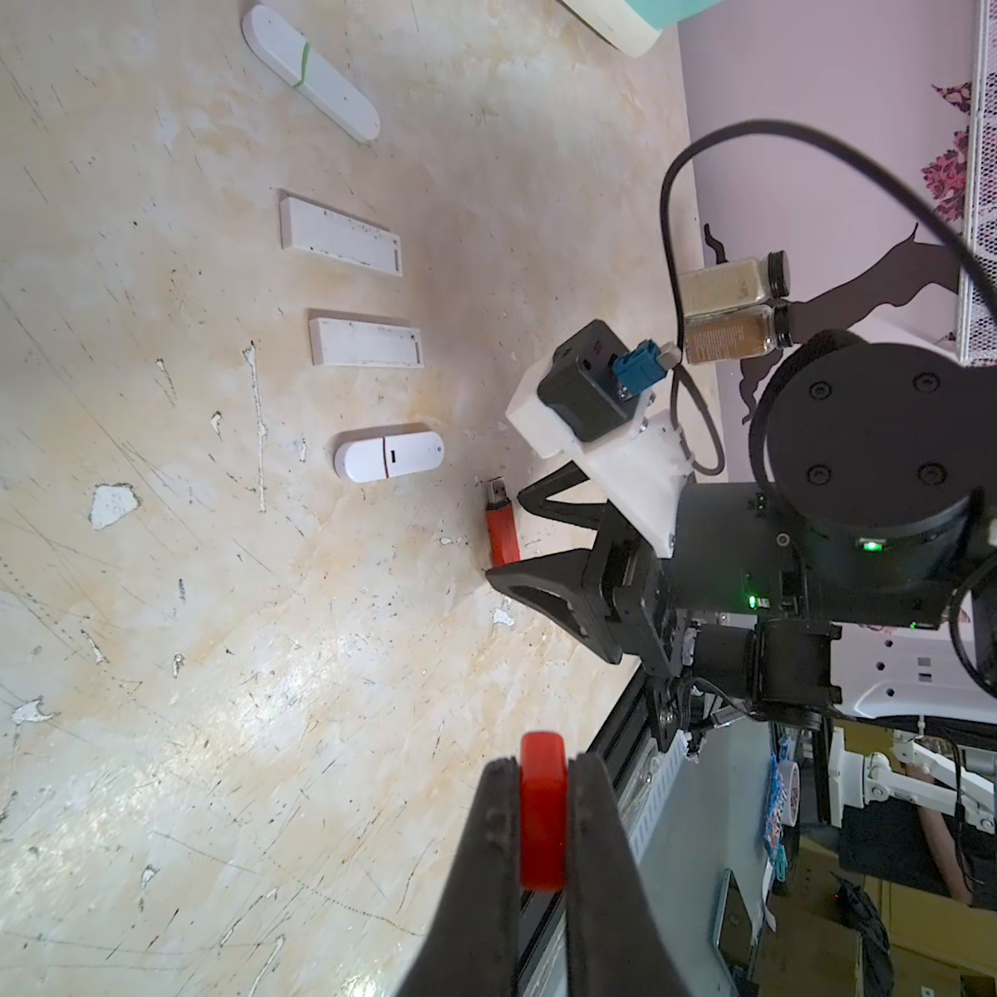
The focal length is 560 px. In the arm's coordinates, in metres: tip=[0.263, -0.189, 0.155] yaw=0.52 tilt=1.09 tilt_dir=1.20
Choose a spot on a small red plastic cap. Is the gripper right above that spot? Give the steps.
Small red plastic cap: at (541, 759)
Going straight down, the gripper lands at: (155, 684)
Gap right in the image ≈ -0.004 m
Gap up in the image ≈ 0.007 m (measured in the arm's xy plane; from this camera angle, the point appears below the landing spot)
Image right, in the arm's axes = (cos(yaw), sin(yaw)) = (cos(0.52), sin(0.52)) = (0.868, 0.497)
Image up, in the arm's axes = (-sin(yaw), cos(yaw)) = (-0.497, 0.868)
Move = gap right × image right + gap up × image up = -0.004 × (0.868, 0.497) + 0.007 × (-0.497, 0.868) = (-0.007, 0.004) m
New position = tip + move = (0.263, -0.189) + (-0.007, 0.004) = (0.256, -0.185) m
Length of the move = √((-0.007)² + 0.004²) = 0.008 m
Lined up (within 0.02 m)? 0.008 < 0.02, so yes
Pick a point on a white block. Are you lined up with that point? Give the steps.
White block: at (320, 230)
Going straight down, the gripper lands at: (155, 684)
Gap right in the image ≈ 0.043 m
Gap up in the image ≈ 0.157 m
Image right, in the arm's axes = (cos(yaw), sin(yaw)) = (cos(0.52), sin(0.52)) = (0.868, 0.497)
Image up, in the arm's axes = (-sin(yaw), cos(yaw)) = (-0.497, 0.868)
Move = gap right × image right + gap up × image up = 0.043 × (0.868, 0.497) + 0.157 × (-0.497, 0.868) = (-0.041, 0.158) m
New position = tip + move = (0.263, -0.189) + (-0.041, 0.158) = (0.222, -0.031) m
Length of the move = √((-0.041)² + 0.158²) = 0.163 m
Lined up (within 0.02 m)? 0.163 ≥ 0.02, so no
